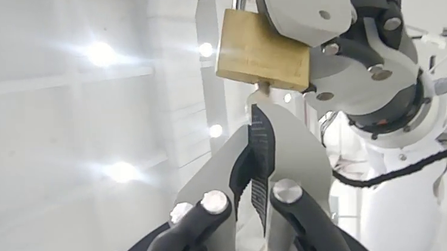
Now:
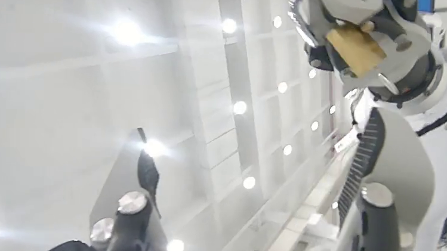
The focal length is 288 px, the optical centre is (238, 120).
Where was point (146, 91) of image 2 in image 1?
[119, 113]
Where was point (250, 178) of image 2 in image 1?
hidden
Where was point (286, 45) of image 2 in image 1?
hidden
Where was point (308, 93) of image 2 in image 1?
hidden
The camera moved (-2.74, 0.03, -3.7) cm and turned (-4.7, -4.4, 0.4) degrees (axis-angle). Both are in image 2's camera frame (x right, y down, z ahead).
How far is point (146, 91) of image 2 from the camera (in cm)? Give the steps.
Match in image 1: (119, 113)
Lens distortion: small
Without the rotation = (119, 113) rotated by (4.7, 4.4, -0.4) degrees = (143, 91)
Parallax in x = 143 - 146 = -3 px, too small to triangulate
Depth by eye ≈ 377.6 cm
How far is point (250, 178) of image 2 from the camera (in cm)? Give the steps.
Match in image 1: hidden, so can't triangulate
Depth by eye ≈ 524.3 cm
